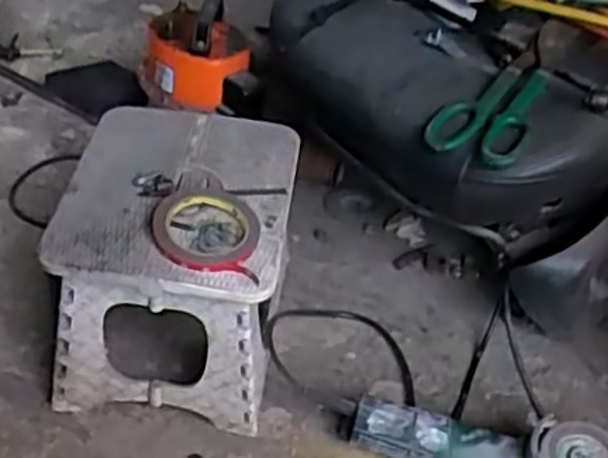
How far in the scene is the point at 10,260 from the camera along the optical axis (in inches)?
43.81

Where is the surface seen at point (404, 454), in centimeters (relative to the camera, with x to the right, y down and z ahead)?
(10.9, 24.3, 88.9)

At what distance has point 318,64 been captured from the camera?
1.043 metres

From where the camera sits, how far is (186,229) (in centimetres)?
85.1

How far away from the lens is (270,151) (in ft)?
3.125

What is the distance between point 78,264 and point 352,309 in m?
0.426

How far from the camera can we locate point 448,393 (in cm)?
101.7

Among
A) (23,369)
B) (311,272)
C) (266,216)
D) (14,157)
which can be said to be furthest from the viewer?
(14,157)

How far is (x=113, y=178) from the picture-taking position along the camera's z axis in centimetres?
90.1

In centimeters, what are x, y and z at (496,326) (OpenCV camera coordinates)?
(25.0, 12.7, 107.8)

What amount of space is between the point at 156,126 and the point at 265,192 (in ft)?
0.608

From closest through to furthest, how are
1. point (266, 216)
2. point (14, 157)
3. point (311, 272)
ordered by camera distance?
point (266, 216) < point (311, 272) < point (14, 157)

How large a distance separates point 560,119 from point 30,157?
2.790ft

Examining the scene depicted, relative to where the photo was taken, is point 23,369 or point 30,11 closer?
point 23,369

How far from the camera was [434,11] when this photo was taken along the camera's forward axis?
108.5cm

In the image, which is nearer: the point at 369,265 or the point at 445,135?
the point at 445,135

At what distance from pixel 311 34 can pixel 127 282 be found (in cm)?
44.7

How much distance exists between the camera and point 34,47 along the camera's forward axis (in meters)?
1.575

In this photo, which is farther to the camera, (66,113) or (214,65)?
(66,113)

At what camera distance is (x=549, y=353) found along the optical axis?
105.9 cm

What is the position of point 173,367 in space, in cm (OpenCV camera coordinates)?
(-16.3, 17.2, 102.3)

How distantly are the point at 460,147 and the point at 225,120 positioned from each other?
11.75 inches

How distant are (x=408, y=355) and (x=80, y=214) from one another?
0.463 meters
